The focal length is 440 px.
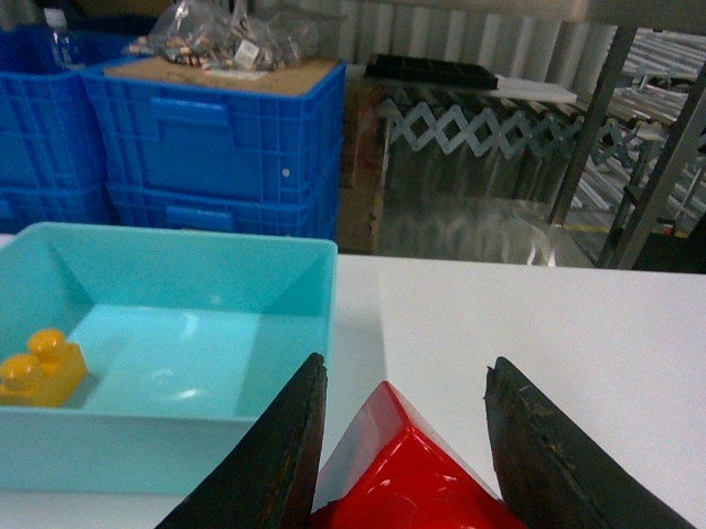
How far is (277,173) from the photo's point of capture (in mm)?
644

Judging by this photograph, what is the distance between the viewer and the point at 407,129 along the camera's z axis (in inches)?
58.34

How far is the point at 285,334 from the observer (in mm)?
490

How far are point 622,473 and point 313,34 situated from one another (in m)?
0.946

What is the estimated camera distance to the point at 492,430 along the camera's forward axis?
9.4cm

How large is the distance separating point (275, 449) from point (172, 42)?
867 millimetres

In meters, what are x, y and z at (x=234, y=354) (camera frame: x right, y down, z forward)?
(-0.129, 0.082, 0.462)

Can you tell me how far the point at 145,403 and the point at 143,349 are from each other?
76mm

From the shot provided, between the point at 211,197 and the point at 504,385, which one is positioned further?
the point at 211,197

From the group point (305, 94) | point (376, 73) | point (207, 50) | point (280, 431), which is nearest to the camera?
point (280, 431)

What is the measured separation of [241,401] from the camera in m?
0.412

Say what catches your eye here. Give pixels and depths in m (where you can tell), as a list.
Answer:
- blue box [143,452]
- folding lattice barrier [474,132]: 1.519 m
- red block [408,474]: 0.074 m
- shelf [594,121]: 1.236 m

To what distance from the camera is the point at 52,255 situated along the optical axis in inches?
18.44

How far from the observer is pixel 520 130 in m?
1.509

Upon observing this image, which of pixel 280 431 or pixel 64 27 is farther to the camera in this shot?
pixel 64 27

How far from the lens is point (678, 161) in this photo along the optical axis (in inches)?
37.17

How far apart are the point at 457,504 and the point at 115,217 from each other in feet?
2.576

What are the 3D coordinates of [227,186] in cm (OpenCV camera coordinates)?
(-19.6, -13.2, 66.2)
